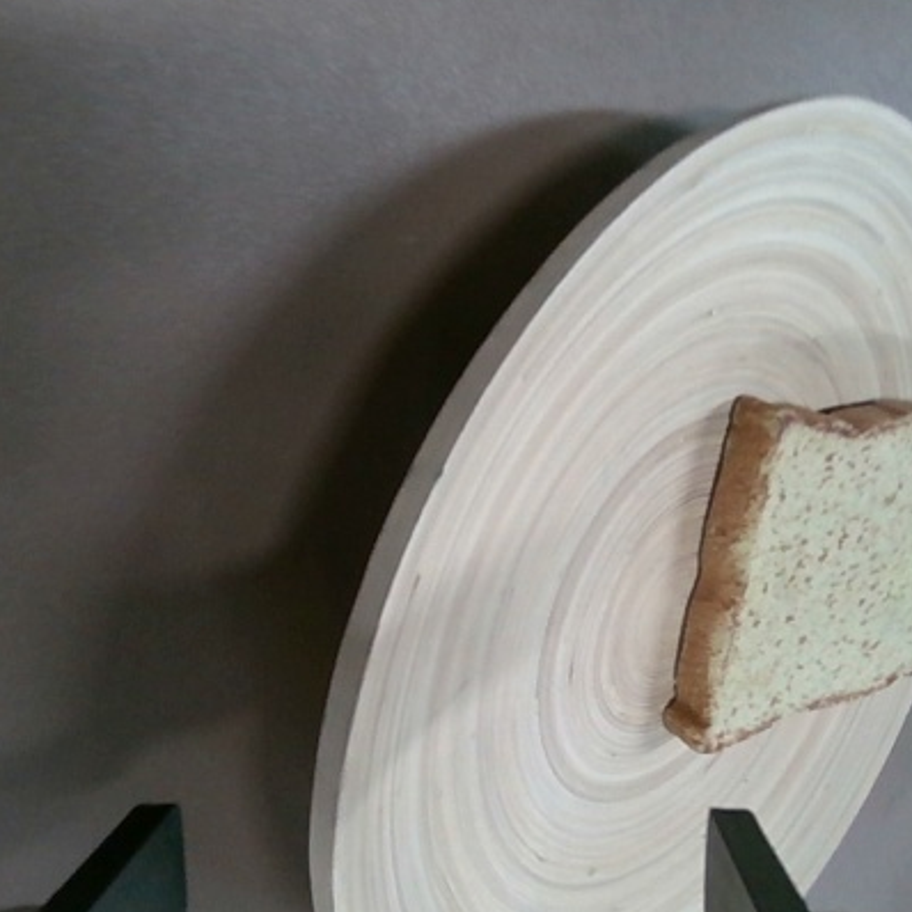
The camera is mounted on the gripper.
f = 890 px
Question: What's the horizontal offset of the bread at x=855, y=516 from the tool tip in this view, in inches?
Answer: Should be 5.1 inches right.

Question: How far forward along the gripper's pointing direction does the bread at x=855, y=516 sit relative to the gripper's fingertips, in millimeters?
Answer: 141 millimeters or so.

